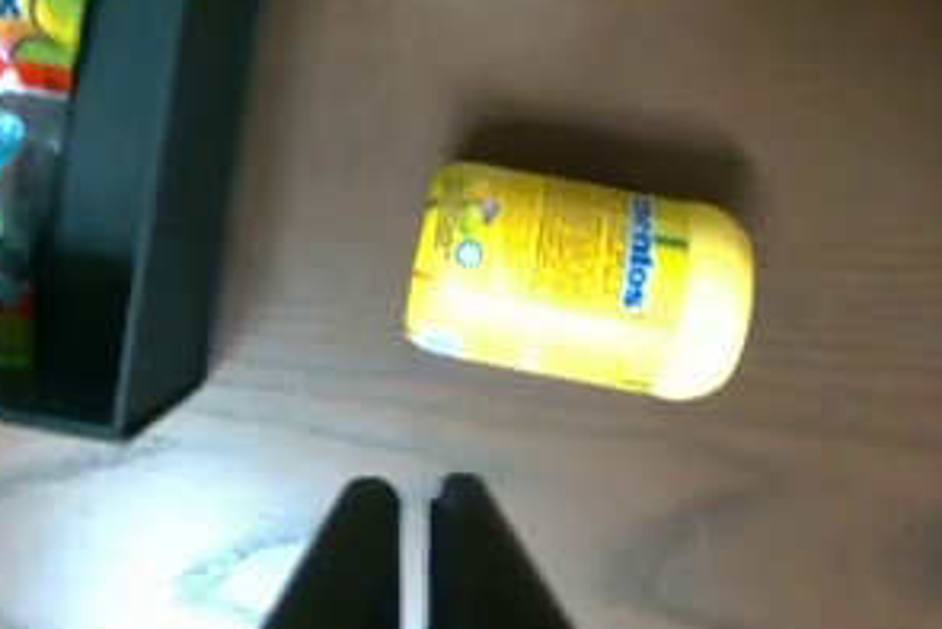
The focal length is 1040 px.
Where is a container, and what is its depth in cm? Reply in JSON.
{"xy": [579, 279], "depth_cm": 27.7}
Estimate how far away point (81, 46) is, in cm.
34.0
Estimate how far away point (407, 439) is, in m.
0.337
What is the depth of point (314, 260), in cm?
34.0
